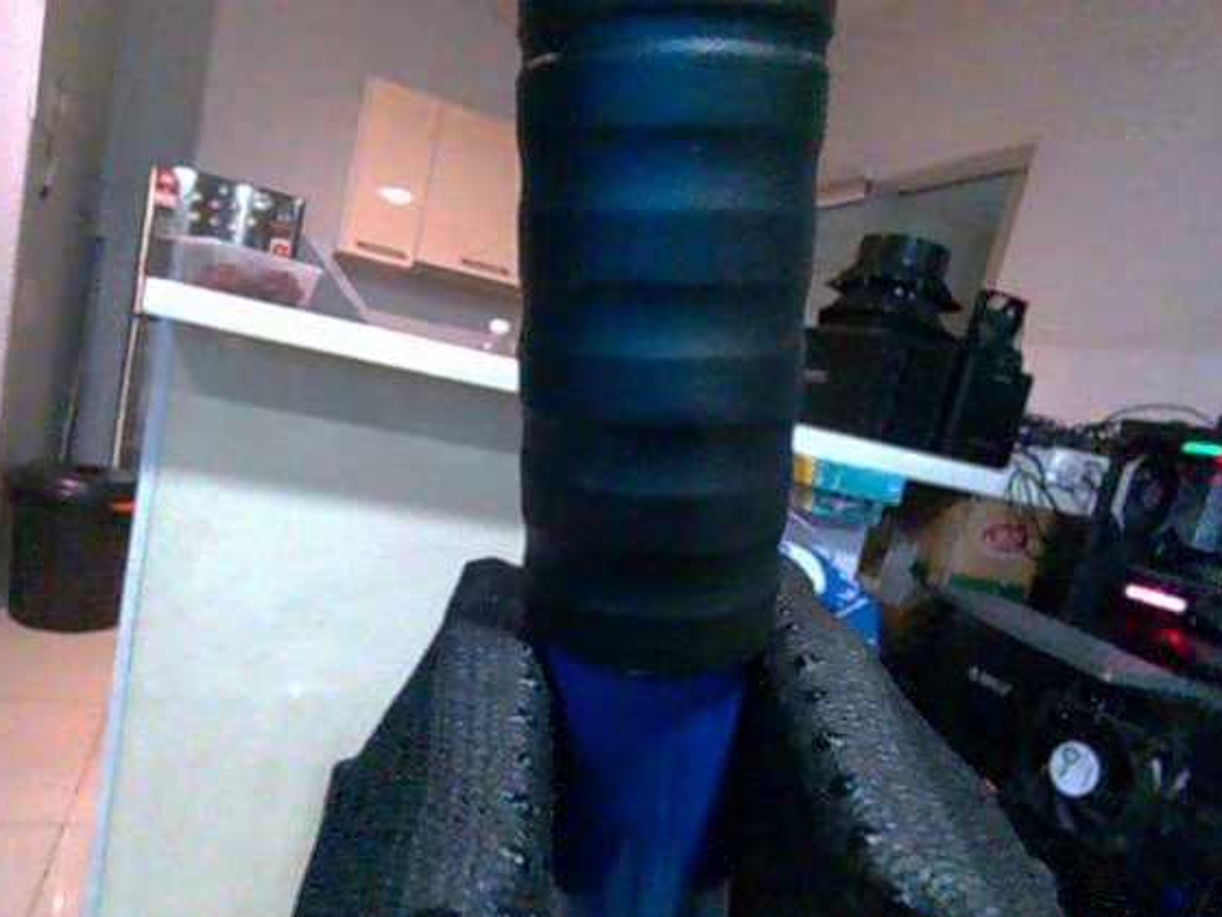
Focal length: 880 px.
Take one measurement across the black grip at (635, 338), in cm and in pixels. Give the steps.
Real size ~ 2.2 cm
Edge pixels: (522, 338), (801, 338)
Apparent size = 801 - 522 = 279 px
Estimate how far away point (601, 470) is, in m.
0.067
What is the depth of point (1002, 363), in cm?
120.4
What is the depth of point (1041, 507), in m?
1.267
